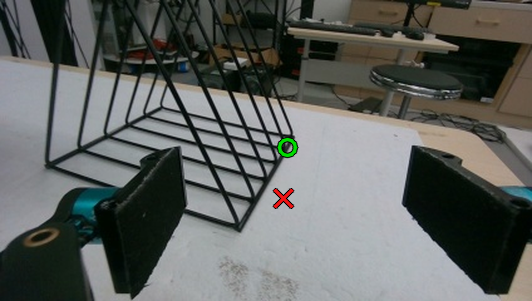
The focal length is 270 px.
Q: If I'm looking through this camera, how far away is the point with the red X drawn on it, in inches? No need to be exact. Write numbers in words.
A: Nine inches
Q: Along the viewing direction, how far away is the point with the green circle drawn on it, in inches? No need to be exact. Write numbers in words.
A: Twelve inches
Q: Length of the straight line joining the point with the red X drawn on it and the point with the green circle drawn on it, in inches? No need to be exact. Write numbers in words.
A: Three inches
